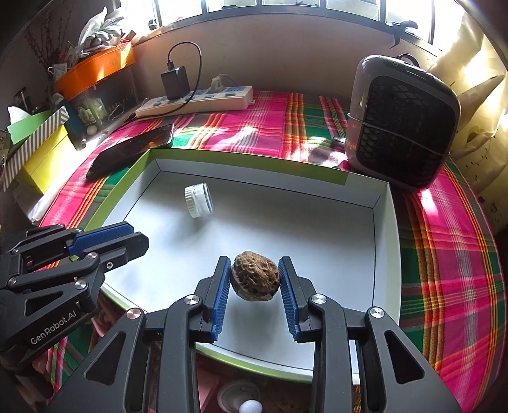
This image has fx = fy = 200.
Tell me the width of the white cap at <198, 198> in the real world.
2.1 cm, roughly.
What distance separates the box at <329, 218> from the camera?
15.7 cm, roughly.
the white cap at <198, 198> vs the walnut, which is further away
Probably the white cap.
